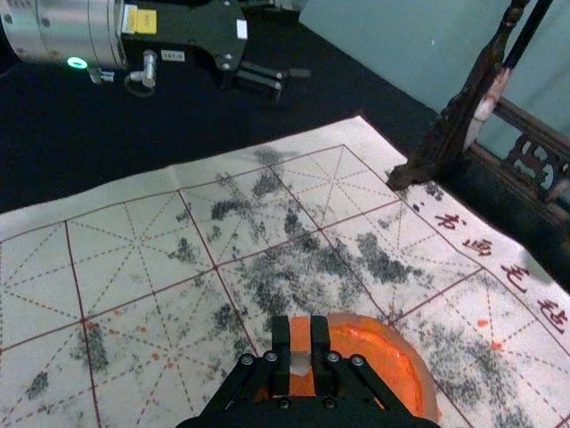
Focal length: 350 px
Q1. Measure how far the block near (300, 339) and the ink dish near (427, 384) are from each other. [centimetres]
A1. Just about 11.8 centimeters.

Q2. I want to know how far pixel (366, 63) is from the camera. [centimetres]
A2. 55.5 centimeters or so.

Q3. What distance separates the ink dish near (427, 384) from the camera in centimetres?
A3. 21.5 centimeters, roughly.

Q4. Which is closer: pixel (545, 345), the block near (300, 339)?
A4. The block near (300, 339), I think.

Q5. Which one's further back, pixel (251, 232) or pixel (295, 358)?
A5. Pixel (251, 232) is further.

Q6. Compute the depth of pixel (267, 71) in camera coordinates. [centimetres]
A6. It's about 27.3 centimeters away.

